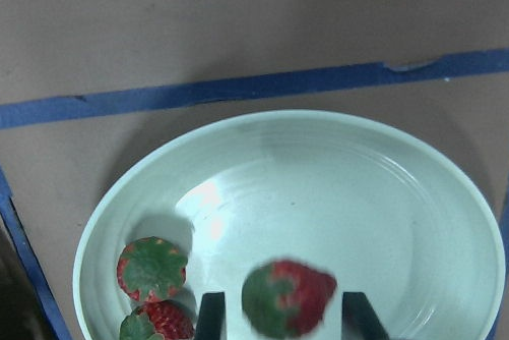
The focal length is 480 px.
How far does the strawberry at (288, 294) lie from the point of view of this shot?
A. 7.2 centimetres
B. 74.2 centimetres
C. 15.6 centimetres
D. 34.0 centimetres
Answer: C.
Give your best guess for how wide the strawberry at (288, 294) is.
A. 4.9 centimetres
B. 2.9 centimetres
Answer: B.
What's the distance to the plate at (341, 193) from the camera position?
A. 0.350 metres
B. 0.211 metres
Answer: B.
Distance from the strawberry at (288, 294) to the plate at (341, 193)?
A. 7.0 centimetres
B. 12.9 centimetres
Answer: A.
